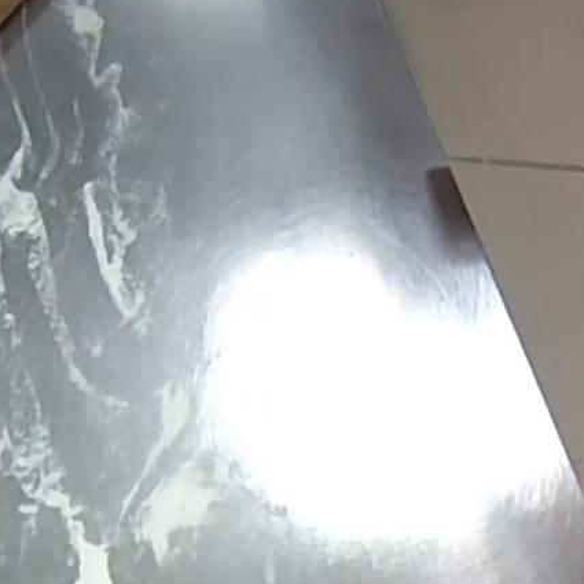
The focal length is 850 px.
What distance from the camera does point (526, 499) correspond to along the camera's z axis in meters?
0.497

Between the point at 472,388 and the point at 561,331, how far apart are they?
784mm

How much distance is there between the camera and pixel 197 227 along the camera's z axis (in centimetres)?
54.9

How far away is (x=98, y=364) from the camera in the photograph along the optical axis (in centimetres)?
51.4

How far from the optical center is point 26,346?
0.517 meters

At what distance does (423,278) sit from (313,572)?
0.622 ft

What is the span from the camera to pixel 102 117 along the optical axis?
1.890 ft

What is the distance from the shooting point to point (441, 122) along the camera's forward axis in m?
1.800

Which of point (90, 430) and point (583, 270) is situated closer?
point (90, 430)

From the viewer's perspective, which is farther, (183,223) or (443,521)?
(183,223)

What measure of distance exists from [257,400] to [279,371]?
2.3cm

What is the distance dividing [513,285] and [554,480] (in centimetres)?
77.1

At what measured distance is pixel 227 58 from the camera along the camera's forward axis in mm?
594

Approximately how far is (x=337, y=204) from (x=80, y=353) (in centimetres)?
19.0

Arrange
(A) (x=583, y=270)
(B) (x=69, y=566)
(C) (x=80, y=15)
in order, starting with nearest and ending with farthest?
(B) (x=69, y=566) < (C) (x=80, y=15) < (A) (x=583, y=270)

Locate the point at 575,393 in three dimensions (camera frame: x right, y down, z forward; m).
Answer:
(0.404, 0.144, 1.267)

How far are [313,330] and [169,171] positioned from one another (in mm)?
142

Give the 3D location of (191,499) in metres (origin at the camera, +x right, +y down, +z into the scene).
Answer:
(-0.057, 0.116, 0.486)

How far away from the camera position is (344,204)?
559mm

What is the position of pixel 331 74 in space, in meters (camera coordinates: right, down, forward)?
(0.028, -0.152, 0.591)

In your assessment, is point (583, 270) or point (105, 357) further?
point (583, 270)

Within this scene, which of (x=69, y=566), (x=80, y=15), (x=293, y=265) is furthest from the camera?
(x=80, y=15)

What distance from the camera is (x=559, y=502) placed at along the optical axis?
495mm
